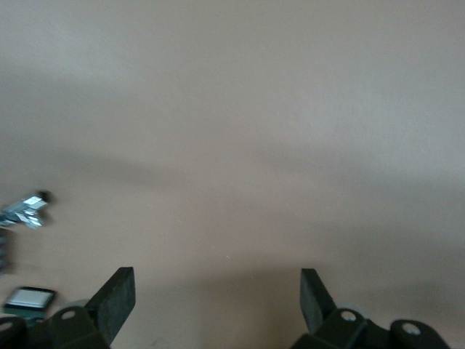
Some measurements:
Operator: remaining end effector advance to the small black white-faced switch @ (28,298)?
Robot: 18.9 cm
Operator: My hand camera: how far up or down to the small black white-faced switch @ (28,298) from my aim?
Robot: Down by 11.2 cm
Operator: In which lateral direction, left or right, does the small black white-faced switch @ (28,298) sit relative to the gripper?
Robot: Left
